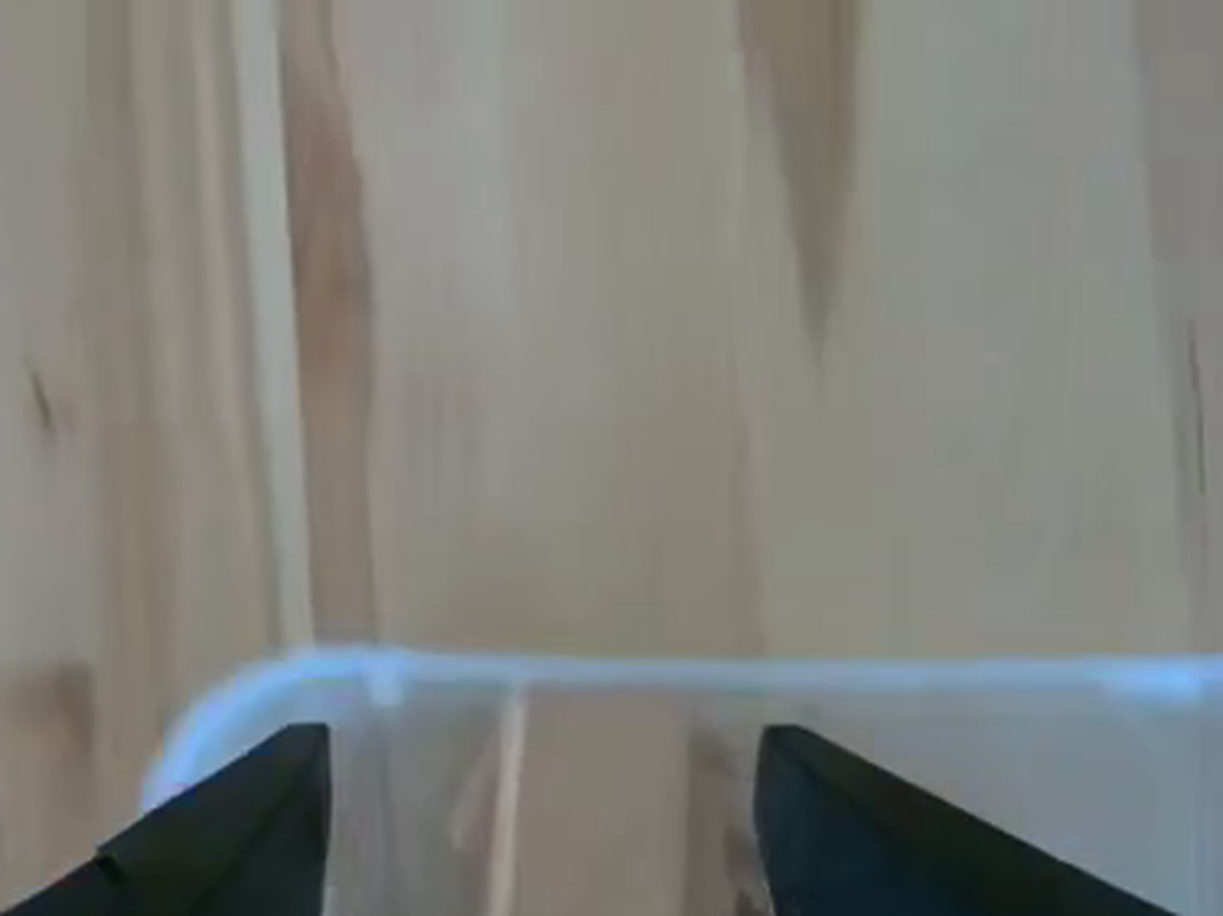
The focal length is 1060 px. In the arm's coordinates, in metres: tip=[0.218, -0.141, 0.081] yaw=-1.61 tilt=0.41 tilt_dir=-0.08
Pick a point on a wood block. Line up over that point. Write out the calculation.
Wood block: at (591, 813)
Going straight down, the gripper lands at: (525, 742)
Gap right in the image ≈ 0.010 m
Gap up in the image ≈ -0.011 m
Image right, in the arm's axes = (cos(yaw), sin(yaw)) = (cos(-1.61), sin(-1.61)) = (-0.039, -0.999)
Image up, in the arm's axes = (-sin(yaw), cos(yaw)) = (0.999, -0.039)
Move = gap right × image right + gap up × image up = 0.010 × (-0.039, -0.999) + (-0.011) × (0.999, -0.039) = (-0.011, -0.010) m
Goal = tip + move = (0.218, -0.141) + (-0.011, -0.010) = (0.207, -0.151) m
Length of the move = √((-0.011)² + (-0.010)²) = 0.015 m
Lined up to begin with (within 0.02 m)? 0.015 < 0.02, so yes
